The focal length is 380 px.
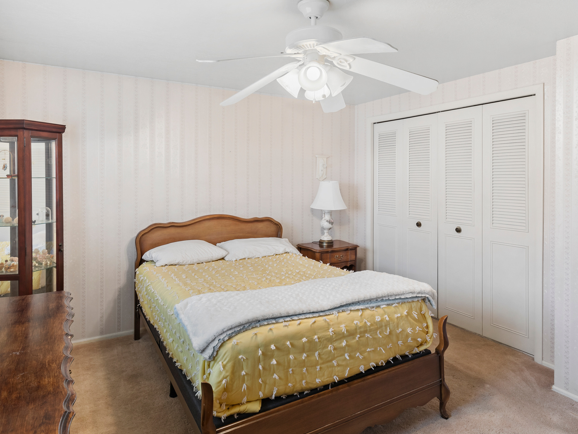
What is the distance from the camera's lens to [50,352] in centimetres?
143

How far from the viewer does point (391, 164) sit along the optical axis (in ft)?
13.7

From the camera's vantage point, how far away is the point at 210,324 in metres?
1.68

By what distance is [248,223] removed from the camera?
391 cm

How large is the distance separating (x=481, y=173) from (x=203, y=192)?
257cm

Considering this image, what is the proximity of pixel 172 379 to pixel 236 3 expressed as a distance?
204cm

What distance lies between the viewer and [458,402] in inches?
93.0

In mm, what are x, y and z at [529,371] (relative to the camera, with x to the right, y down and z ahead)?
(1742, 1115, 2738)

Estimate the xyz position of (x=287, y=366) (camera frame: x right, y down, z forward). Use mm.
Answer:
(-4, 662, 1712)

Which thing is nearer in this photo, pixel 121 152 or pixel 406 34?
pixel 406 34

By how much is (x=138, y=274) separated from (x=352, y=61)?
236cm

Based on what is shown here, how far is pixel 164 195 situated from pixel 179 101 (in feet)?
2.93

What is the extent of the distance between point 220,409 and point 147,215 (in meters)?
2.32

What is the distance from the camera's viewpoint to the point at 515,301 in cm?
310

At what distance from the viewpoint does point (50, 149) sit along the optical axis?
2.82 meters

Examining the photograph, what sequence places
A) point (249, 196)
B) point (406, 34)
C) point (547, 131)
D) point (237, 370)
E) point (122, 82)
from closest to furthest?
point (237, 370)
point (406, 34)
point (547, 131)
point (122, 82)
point (249, 196)

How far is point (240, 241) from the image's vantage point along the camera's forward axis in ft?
11.8

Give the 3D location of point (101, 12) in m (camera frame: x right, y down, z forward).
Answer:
(-1.03, -1.13, 2.10)

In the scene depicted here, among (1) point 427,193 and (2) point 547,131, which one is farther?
(1) point 427,193

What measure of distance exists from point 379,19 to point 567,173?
1.55 m

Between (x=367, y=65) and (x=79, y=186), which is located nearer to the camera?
(x=367, y=65)

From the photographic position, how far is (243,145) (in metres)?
3.91

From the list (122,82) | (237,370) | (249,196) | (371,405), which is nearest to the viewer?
(237,370)
